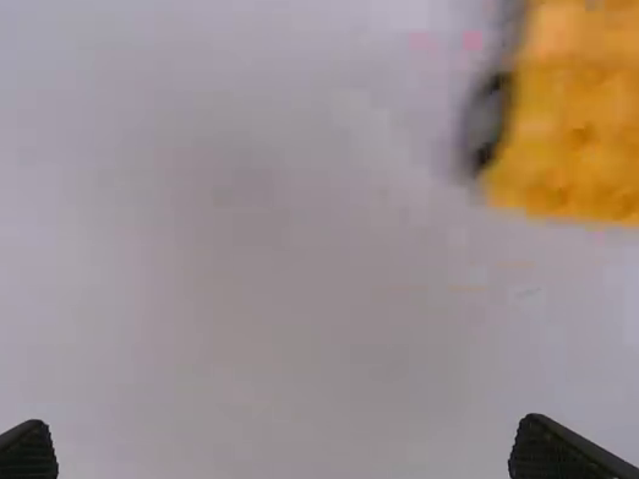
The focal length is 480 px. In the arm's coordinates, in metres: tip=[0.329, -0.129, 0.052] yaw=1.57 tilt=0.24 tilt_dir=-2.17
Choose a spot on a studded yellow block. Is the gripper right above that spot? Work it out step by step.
Studded yellow block: at (580, 152)
Going straight down, the gripper lands at: (329, 297)
Error right in the picture ~ 0.066 m
Error up in the picture ~ 0.052 m
Picture right, in the arm's axes = (cos(yaw), sin(yaw)) = (cos(1.57), sin(1.57)) = (0.001, 1.000)
Picture up, in the arm's axes = (-sin(yaw), cos(yaw)) = (-1.000, 0.001)
Move = error right * picture right + error up * picture up = 0.066 * (0.001, 1.000) + 0.052 * (-1.000, 0.001) = (-0.052, 0.066) m
Target = tip + move = (0.329, -0.129) + (-0.052, 0.066) = (0.277, -0.063) m
Length of the move = sqrt((-0.052)**2 + 0.066**2) = 0.084 m
Lined up (within 0.02 m)? 0.084 >= 0.02, so no
